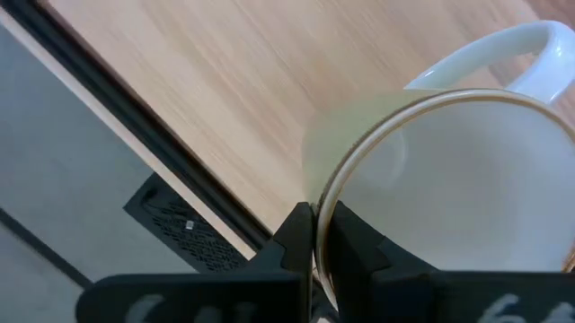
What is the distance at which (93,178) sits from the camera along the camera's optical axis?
50.42 inches

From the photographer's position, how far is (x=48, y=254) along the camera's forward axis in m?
1.45

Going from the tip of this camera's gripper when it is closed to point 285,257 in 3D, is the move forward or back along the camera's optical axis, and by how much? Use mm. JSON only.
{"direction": "back", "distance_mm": 45}

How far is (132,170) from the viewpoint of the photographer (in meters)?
1.25

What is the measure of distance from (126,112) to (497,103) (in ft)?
0.97

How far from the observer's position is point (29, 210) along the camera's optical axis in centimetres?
137.7

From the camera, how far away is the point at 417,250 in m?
0.13

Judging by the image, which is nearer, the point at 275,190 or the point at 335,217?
the point at 335,217

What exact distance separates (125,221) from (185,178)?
1265mm

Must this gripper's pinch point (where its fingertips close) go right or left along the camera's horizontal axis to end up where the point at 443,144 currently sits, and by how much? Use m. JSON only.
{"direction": "right", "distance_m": 0.051}

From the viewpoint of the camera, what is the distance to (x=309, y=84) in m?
0.24

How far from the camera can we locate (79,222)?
1.37 metres

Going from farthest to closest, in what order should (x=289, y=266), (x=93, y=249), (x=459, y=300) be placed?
(x=93, y=249) > (x=289, y=266) > (x=459, y=300)

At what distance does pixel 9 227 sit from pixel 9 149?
0.43 m

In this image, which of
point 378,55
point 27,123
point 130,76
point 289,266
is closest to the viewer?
point 289,266

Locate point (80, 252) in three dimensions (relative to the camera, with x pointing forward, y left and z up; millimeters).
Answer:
(1428, 1042, -438)

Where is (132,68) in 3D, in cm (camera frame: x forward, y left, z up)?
(25.5, 13.9, 8.5)

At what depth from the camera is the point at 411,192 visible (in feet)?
0.41

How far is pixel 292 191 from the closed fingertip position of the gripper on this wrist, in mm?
163

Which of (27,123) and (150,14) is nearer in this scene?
(150,14)

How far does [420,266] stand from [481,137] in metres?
0.08

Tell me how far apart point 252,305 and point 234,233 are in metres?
0.30

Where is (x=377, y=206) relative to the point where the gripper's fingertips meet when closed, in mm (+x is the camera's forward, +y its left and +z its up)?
(15, -27, 1)

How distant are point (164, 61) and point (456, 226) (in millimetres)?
247

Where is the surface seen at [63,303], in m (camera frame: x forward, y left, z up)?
(1.551, 1.224, -0.752)

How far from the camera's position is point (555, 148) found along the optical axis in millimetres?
109

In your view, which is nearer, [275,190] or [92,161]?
[275,190]
